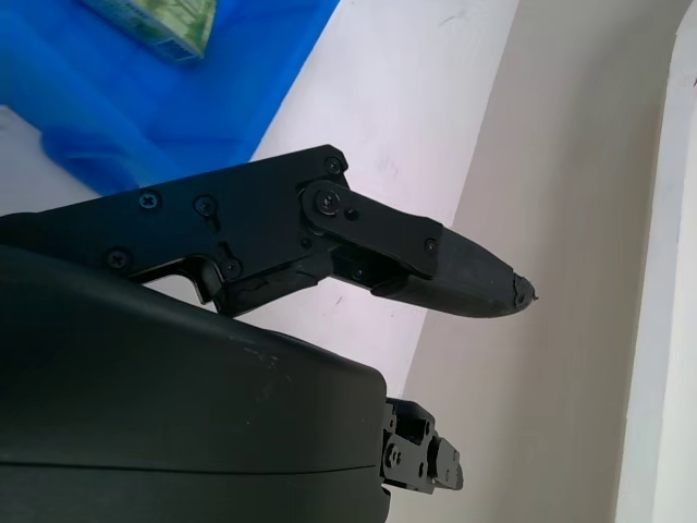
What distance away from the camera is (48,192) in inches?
7.75

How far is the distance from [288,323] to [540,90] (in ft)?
2.266

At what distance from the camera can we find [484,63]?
2.340 feet

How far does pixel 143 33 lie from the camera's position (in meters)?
0.219

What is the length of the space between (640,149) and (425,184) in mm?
475

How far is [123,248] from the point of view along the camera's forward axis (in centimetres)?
6.8

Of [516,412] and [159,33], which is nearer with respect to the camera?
[159,33]

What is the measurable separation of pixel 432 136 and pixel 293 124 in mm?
283

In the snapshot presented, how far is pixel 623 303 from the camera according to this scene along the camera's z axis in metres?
0.697

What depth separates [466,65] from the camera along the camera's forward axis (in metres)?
0.650

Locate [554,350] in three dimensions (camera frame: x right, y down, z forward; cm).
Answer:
(31.7, 14.1, 68.4)

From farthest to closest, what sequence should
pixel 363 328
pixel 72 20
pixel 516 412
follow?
pixel 516 412 → pixel 363 328 → pixel 72 20

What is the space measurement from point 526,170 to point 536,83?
182mm

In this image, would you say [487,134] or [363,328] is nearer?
[363,328]

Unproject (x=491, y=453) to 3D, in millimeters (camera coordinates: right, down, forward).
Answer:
(207, 295, 656)

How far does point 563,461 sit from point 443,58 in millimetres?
620

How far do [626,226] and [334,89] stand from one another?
600 millimetres

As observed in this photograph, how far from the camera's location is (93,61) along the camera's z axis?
0.206m

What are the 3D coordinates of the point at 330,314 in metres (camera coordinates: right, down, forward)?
(-0.027, 0.051, 0.421)

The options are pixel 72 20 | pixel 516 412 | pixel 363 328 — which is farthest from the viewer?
pixel 516 412

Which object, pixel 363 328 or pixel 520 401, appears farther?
pixel 520 401

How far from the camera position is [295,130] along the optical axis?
0.339m

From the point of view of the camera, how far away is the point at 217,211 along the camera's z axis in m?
0.076
